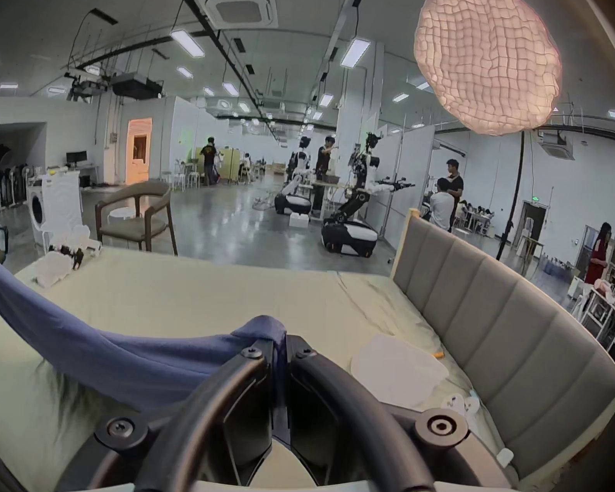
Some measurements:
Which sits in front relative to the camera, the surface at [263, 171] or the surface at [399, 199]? surface at [399, 199]
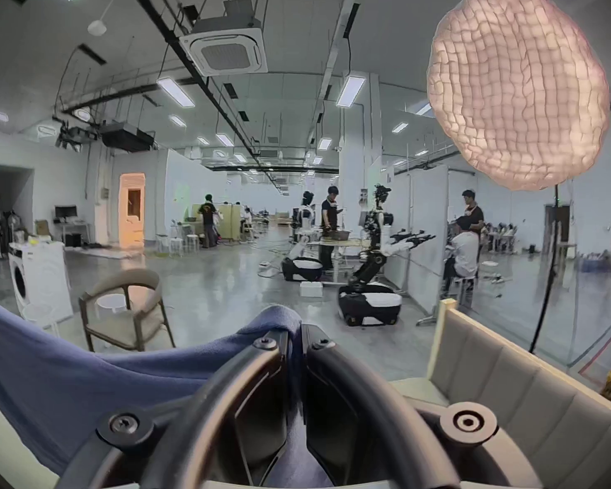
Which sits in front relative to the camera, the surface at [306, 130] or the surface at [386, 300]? surface at [386, 300]
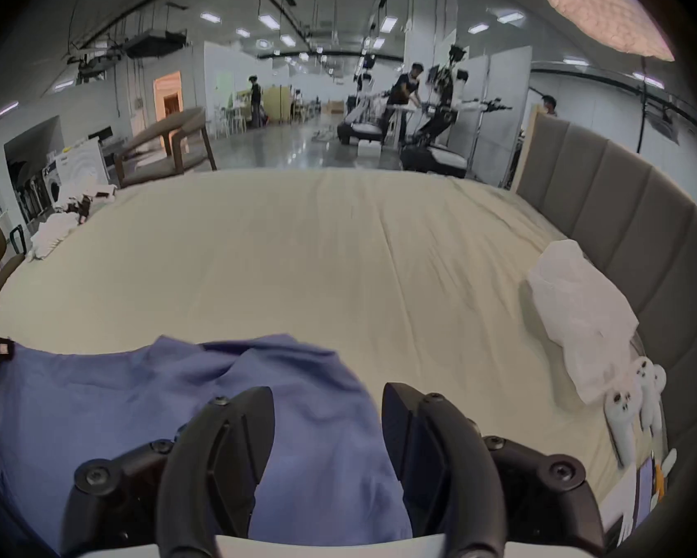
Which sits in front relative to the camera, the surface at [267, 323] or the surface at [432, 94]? surface at [267, 323]
